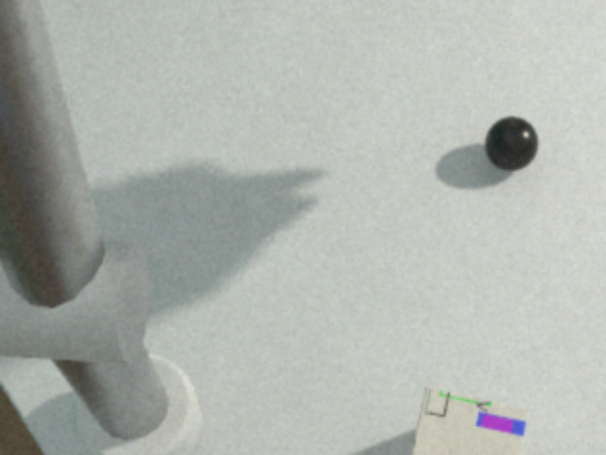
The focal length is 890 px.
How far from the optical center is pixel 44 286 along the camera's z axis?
415 mm

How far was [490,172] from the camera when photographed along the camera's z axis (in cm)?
70.8

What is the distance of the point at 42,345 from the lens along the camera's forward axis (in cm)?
43.4

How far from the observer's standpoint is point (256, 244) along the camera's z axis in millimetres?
681

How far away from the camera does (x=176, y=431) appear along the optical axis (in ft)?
1.862

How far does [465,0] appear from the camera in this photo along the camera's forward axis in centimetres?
80.9

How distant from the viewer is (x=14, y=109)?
0.354 m

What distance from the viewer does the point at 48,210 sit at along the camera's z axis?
0.388 m
